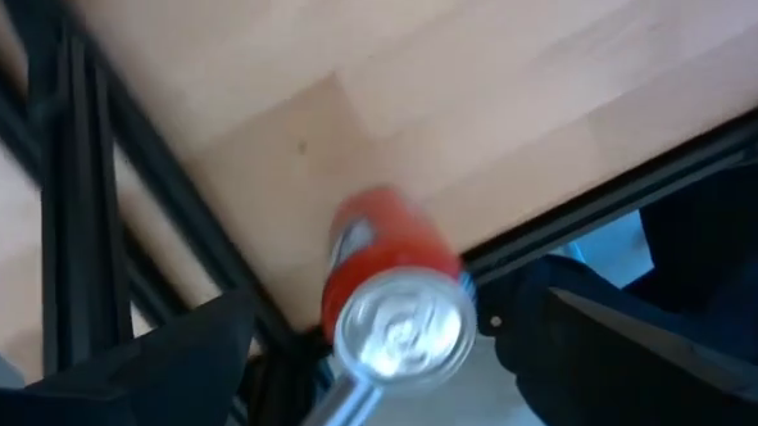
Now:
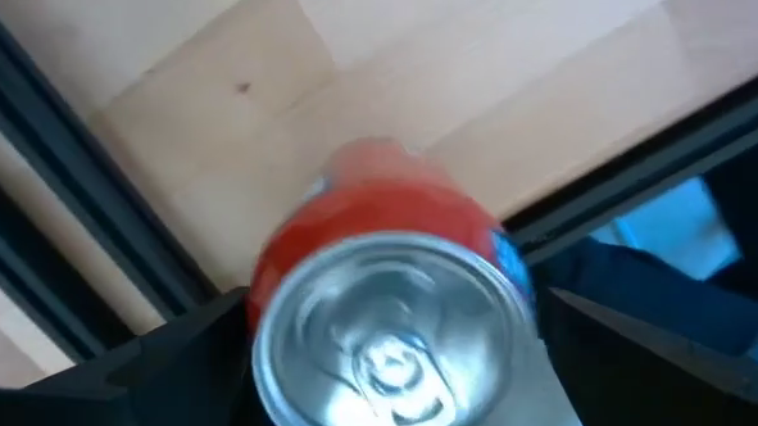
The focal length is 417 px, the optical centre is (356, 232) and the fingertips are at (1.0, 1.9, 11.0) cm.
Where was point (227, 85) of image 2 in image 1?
[290, 145]
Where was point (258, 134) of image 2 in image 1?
[308, 178]
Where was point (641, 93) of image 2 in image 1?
[570, 169]
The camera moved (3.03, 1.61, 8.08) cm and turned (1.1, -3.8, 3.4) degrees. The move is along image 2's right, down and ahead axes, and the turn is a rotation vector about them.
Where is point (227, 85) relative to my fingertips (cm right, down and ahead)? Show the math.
Match in image 1: (290, 145)
Lens distortion: small
Corrected for the turn = (290, 145) rotated by (-1.1, 3.8, -3.4) degrees = (314, 157)
Shift in x = 314 − 227 = 87 px
Pixels from centre = 314 − 356 = -42 px
Depth = (focal length × move right − pixels from centre × move ahead) / shift = (417 × 3.03 − (-42) × 8.08) / 87 = (1263.51 − (-339.36)) / 87 = 1602.87 / 87 = 18.4 cm
Right of the camera = (x − centre x) × depth / focal length = (227 − 356) × 18.4 / 417 = -5.7 cm
Down from the camera = (y − centre y) × depth / focal length = (85 − 232) × 18.4 / 417 = -6.5 cm
Offset = (right, down, depth) − fingertips = (-5.7, -6.5, 18.4) − (1.0, 1.9, 11.0) = (-6.7, -8.4, 7.4) cm
If I closed now, would that point be between the fingertips? no
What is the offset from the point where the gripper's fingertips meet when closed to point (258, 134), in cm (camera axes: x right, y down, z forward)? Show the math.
Match in image 1: (308, 178)
Lens distortion: small
Corrected for the turn = (308, 178) rotated by (-1.1, 3.8, -3.4) degrees = (333, 188)
Shift in x = 333 − 258 = 75 px
Pixels from centre = 333 − 356 = -23 px
Depth = (focal length × move right − pixels from centre × move ahead) / shift = (417 × 3.03 − (-23) × 8.08) / 75 = (1263.51 − (-185.84)) / 75 = 1449.35 / 75 = 19.3 cm
Right of the camera = (x − centre x) × depth / focal length = (258 − 356) × 19.3 / 417 = -4.5 cm
Down from the camera = (y − centre y) × depth / focal length = (134 − 232) × 19.3 / 417 = -4.5 cm
Offset = (right, down, depth) − fingertips = (-4.5, -4.5, 19.3) − (1.0, 1.9, 11.0) = (-5.5, -6.4, 8.3) cm
If I closed now, would that point be between the fingertips? no
